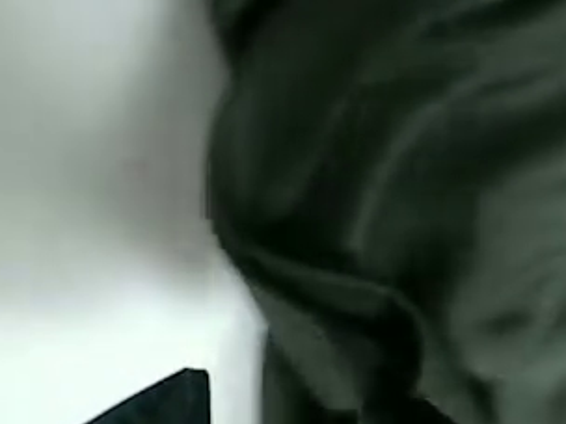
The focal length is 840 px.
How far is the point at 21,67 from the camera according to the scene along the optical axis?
0.410ft

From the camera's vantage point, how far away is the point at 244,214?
125 mm

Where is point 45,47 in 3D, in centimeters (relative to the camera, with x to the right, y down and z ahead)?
(-3.5, -2.4, 12.5)

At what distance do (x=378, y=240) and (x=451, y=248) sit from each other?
1.1cm

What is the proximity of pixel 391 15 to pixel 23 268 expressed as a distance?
68 millimetres

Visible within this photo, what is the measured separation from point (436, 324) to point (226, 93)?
4.8cm

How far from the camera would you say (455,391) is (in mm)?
132

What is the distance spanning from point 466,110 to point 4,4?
0.068 meters

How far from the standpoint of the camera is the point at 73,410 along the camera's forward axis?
5.47 inches

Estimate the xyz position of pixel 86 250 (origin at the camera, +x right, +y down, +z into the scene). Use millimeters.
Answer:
(-31, 6, 133)

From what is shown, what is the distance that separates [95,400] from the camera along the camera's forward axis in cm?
13.9

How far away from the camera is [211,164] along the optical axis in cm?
12.9

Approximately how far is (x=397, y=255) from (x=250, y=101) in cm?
3.2

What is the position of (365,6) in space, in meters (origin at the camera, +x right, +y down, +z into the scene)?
(0.011, -0.028, 0.119)

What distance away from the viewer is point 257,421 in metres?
0.144

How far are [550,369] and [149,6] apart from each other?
0.085m

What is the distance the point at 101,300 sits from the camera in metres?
0.135

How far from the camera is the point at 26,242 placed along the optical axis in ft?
0.431
